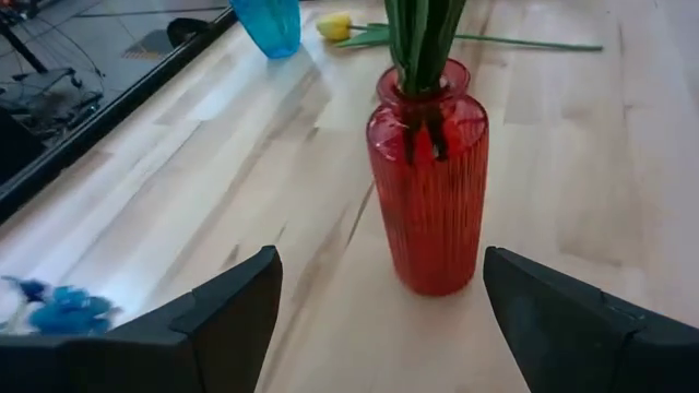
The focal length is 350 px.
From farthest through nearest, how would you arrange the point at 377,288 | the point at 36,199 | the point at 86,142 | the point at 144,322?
the point at 86,142 → the point at 36,199 → the point at 377,288 → the point at 144,322

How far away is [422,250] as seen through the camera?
0.606 ft

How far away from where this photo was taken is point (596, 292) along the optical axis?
75 mm

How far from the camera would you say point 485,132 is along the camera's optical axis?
14.1 centimetres

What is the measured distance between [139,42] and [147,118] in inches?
134.91

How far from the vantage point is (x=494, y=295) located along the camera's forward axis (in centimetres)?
10.0

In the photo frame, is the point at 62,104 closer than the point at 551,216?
No

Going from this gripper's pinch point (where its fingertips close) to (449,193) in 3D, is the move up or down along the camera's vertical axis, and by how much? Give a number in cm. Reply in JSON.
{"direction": "up", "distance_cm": 2.2}

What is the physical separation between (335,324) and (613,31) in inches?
15.73

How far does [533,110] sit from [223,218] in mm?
281

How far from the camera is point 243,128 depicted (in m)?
0.380

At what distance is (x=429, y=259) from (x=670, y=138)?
0.714 ft

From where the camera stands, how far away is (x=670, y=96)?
0.930ft

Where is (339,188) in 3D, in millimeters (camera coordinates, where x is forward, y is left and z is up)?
(291, 11, 9)

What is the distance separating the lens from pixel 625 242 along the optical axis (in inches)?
8.34

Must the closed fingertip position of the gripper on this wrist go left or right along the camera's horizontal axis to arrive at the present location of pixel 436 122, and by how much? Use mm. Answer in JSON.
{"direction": "right", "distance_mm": 22}

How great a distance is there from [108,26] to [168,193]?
4380 mm

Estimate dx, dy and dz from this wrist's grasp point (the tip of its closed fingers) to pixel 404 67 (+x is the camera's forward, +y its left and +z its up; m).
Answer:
(0.009, -0.007, 0.063)

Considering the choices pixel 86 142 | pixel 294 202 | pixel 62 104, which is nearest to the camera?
pixel 294 202

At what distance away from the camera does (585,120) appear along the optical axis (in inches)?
11.20

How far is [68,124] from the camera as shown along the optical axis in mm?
2327

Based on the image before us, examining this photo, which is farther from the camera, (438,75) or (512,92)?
(512,92)

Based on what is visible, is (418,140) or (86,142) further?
(86,142)

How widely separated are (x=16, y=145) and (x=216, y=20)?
2274 mm

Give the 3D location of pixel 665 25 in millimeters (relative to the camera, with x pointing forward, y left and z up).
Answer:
(346, -309, 172)

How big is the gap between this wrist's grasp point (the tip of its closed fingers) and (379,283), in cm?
12.3

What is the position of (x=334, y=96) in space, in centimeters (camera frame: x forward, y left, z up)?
(38.5, 1.9, 11.2)
